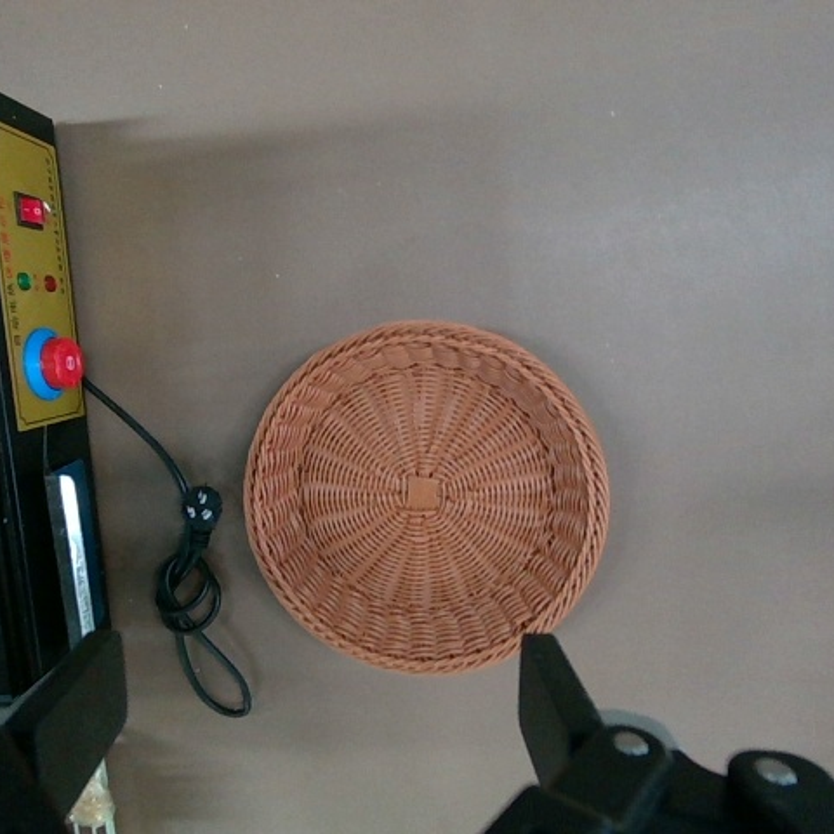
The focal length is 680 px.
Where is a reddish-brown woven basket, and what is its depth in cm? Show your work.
Pixel: (426, 496)
Edges: (245, 496), (607, 496)
Size in pixels = 607 - 245 = 362 px
Physical size ~ 28.7 cm
Depth = focal length * physical size / size in pixels = 680 * 28.7 / 362 = 53.9 cm
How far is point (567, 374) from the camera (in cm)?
56.6
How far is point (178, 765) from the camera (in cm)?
66.4
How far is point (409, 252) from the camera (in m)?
0.563
